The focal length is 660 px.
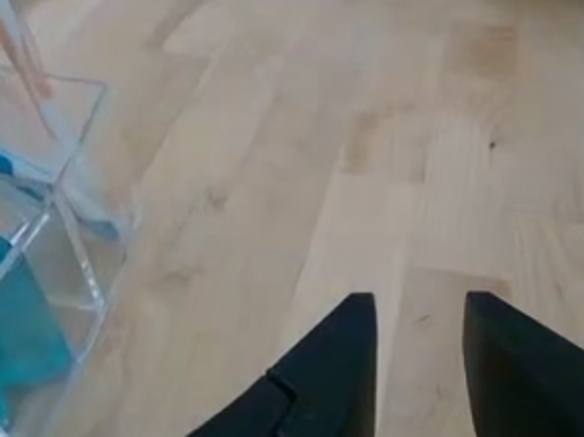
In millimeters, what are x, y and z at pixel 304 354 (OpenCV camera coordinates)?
(2, 17, 81)

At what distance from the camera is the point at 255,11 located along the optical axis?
44.4cm

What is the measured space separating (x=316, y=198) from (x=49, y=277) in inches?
5.27

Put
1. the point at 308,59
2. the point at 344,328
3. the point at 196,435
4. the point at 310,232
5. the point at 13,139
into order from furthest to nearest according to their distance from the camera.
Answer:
1. the point at 308,59
2. the point at 310,232
3. the point at 13,139
4. the point at 344,328
5. the point at 196,435

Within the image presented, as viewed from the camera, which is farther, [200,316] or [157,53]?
[157,53]

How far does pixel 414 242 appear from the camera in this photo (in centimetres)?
31.1

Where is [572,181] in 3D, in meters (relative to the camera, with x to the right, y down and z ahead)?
(0.148, -0.019, 0.335)

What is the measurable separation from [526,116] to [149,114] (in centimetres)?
21.5

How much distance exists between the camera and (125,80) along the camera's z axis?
0.40 m

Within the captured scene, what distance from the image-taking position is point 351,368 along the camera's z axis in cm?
7.7

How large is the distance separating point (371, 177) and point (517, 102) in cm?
11.1

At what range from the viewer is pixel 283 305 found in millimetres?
291

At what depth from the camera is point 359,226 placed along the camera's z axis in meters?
0.32

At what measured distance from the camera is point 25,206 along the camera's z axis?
9.36 inches

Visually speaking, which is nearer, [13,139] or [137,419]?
[13,139]

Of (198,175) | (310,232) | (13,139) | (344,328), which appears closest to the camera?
(344,328)

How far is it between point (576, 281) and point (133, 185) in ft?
0.72

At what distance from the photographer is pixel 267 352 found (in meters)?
0.28

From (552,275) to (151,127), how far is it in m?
0.22

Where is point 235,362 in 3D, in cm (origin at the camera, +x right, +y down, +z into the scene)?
(-2.3, 5.9, 27.4)

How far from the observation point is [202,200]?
33.2 centimetres

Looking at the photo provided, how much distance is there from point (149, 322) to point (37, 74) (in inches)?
4.32
